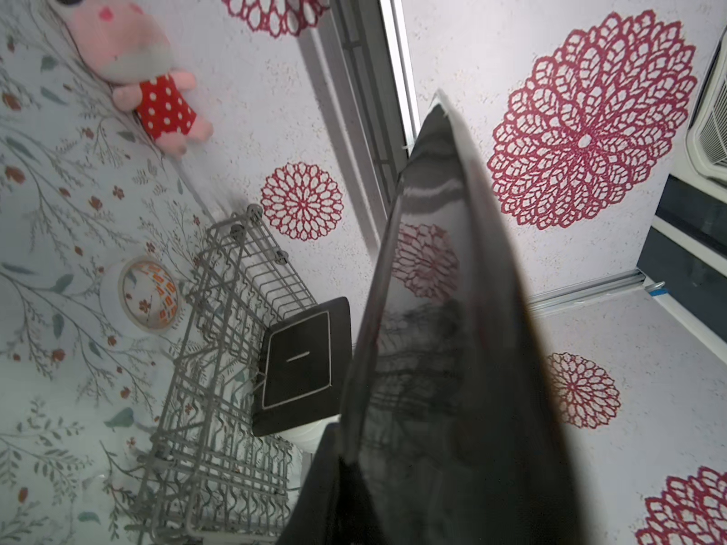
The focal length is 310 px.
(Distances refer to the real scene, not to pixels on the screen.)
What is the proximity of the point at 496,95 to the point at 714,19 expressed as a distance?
1.167 feet

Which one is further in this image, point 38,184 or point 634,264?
point 634,264

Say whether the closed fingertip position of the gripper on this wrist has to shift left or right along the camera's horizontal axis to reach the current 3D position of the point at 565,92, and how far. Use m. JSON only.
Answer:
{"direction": "right", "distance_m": 0.366}

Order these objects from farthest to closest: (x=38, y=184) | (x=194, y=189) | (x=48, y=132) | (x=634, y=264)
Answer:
(x=634, y=264) > (x=194, y=189) > (x=48, y=132) > (x=38, y=184)

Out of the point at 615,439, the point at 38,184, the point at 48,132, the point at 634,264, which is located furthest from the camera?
the point at 634,264

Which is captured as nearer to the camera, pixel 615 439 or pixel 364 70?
pixel 364 70

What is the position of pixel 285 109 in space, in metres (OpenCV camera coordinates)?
(-0.138, -0.270, 0.532)

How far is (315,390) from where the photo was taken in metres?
0.495

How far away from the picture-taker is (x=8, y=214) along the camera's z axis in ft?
0.916

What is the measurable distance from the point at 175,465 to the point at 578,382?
788 millimetres

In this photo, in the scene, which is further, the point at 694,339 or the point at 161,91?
the point at 694,339

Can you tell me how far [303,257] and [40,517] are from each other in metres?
0.536

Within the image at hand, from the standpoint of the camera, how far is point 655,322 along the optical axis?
74.1 centimetres

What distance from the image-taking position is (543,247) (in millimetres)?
751

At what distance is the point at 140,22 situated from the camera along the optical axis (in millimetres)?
394

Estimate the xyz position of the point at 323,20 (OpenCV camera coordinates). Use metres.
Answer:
(-0.062, -0.361, 0.459)

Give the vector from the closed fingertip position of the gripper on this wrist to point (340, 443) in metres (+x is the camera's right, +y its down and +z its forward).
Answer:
(-0.006, -0.008, -0.018)

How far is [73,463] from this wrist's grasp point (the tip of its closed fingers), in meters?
0.342

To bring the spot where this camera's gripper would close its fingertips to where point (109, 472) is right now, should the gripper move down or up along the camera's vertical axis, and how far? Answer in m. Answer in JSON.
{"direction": "down", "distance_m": 0.138}

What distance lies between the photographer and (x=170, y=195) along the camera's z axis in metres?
0.494

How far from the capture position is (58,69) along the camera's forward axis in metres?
0.360

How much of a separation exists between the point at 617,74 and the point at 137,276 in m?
0.824

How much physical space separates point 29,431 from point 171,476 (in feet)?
0.517

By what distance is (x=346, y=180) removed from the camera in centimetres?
62.0

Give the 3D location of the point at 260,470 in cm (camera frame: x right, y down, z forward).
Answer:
(-17.6, 31.6, 52.9)

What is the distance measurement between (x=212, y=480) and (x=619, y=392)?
79.7cm

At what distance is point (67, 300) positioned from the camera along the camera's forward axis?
310 mm
